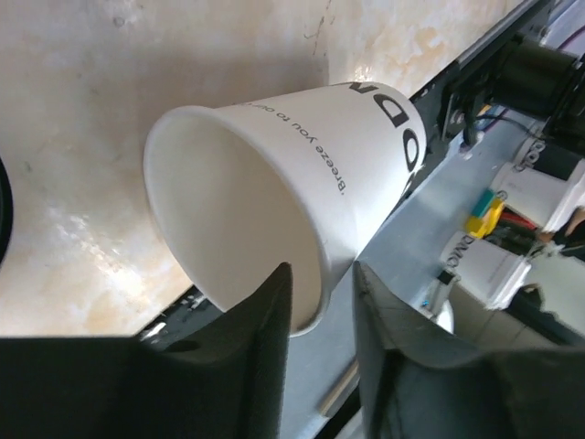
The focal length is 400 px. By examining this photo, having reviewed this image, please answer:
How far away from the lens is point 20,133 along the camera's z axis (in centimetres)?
12.1

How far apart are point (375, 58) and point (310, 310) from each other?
16.1 cm

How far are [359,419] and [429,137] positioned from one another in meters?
0.894

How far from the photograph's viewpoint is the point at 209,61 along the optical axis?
0.500 ft

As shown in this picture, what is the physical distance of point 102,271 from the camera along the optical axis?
170mm

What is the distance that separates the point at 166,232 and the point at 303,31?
0.108 metres

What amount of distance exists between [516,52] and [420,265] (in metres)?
0.336

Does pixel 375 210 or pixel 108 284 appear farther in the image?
pixel 108 284

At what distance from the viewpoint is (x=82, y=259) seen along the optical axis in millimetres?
160

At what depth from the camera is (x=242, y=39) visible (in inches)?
6.21

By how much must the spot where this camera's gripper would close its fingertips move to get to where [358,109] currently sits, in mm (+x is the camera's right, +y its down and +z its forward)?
(15, -62, 3)

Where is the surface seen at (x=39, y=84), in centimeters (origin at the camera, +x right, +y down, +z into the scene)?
(-7.2, -3.9, 11.7)

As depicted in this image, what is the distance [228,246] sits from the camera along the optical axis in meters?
0.179

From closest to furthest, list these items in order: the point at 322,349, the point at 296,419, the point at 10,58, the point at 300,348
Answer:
the point at 10,58
the point at 300,348
the point at 322,349
the point at 296,419

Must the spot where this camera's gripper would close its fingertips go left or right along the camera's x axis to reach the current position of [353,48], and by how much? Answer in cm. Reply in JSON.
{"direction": "right", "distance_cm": 2.2}

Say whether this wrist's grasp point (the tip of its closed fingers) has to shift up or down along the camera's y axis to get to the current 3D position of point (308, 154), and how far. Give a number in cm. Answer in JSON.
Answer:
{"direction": "up", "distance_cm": 3.9}

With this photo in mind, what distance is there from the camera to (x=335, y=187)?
4.82 inches

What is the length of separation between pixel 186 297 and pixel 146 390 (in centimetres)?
19.4

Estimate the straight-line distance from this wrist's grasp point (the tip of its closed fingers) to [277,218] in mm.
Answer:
44

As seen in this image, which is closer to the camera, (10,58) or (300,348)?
(10,58)

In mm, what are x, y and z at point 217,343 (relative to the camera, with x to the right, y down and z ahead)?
(-14, 23, 75)

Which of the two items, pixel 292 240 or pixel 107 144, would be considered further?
pixel 292 240

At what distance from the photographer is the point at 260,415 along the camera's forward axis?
73 mm

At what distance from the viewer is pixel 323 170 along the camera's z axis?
0.120m

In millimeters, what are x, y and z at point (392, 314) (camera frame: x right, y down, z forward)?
(24, 22, 91)

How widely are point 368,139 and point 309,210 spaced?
49 mm

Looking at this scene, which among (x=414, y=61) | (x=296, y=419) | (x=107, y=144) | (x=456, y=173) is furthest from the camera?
(x=296, y=419)
